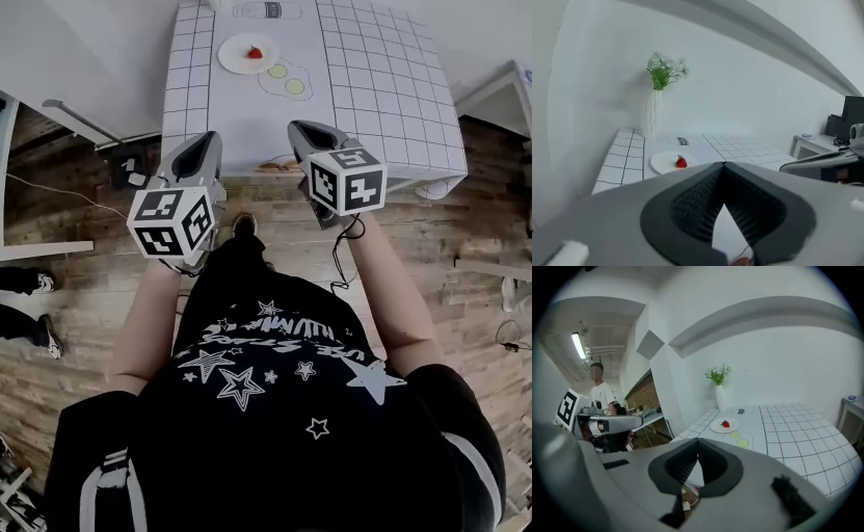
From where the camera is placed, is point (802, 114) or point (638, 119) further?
point (802, 114)

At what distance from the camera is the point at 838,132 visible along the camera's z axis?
1.069 m

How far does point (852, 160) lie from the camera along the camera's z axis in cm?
10.6

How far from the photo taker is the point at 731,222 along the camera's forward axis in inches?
11.55

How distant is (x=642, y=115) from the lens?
26.66 inches

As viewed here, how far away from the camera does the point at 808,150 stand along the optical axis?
3.746 ft

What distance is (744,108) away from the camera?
851 mm

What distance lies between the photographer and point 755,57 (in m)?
0.744

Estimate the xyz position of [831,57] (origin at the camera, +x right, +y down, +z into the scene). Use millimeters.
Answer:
(1167, -608, 800)

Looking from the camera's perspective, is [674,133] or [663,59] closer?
[663,59]

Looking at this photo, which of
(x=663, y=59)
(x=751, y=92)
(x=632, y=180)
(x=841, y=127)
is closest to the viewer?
(x=632, y=180)

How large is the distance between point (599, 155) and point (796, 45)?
1.434 meters

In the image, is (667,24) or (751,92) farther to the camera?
(751,92)

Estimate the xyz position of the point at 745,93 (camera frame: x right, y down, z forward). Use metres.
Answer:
(0.287, -0.235, 0.813)

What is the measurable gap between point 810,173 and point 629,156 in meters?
0.482

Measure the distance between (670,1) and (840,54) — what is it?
165.7 cm

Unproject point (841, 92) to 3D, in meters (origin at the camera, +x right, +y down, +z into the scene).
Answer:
(1.980, -0.445, 1.333)

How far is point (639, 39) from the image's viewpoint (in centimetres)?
54.4

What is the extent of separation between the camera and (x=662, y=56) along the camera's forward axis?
470mm

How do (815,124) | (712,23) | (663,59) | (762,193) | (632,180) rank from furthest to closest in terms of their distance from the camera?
(815,124) > (712,23) > (663,59) > (632,180) > (762,193)

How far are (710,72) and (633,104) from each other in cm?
41.1

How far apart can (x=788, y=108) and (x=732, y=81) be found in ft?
1.948

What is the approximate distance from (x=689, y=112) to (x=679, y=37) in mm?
380
